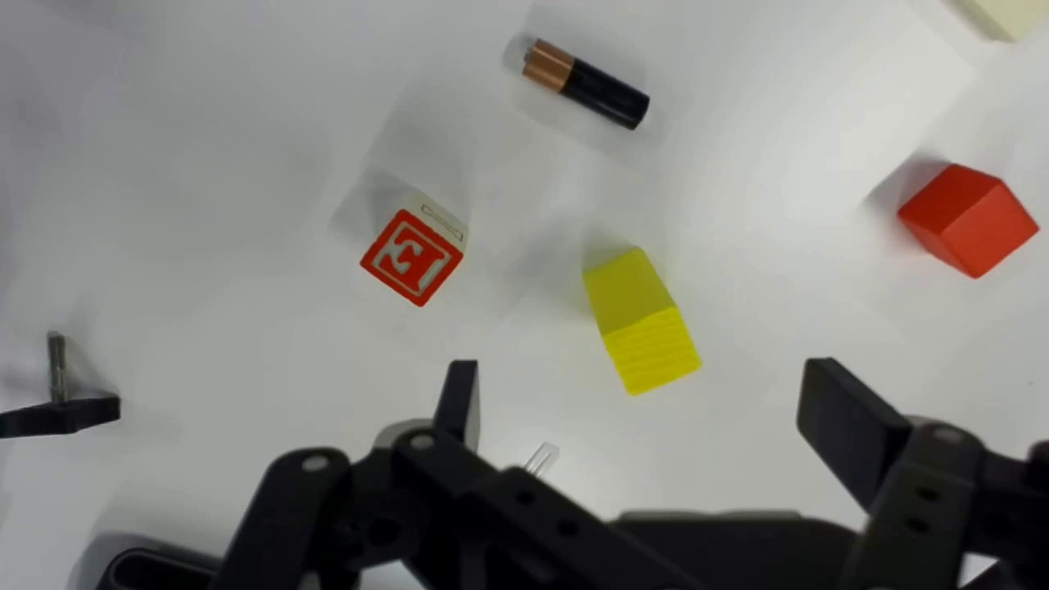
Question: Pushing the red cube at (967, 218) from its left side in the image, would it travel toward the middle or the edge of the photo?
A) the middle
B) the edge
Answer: B

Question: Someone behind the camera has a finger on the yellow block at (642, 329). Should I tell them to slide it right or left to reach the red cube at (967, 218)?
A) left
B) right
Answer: B

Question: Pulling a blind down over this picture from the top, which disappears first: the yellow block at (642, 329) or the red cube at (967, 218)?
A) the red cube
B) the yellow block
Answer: A

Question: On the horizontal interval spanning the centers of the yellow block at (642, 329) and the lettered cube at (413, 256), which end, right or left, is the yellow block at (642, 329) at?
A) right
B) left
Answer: A

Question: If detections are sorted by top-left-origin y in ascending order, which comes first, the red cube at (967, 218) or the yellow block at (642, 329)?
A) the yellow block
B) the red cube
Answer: B

